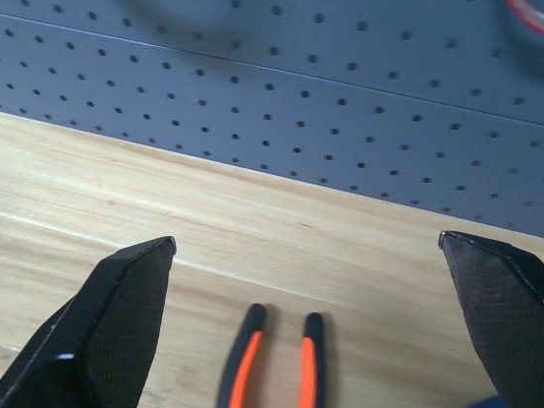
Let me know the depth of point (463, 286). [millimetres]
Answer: 94
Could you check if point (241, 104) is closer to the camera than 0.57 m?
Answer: Yes.
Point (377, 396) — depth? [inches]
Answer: 8.1
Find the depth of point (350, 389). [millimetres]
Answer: 209
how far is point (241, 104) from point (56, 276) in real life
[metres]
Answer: 0.164
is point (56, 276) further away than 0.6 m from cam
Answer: No.
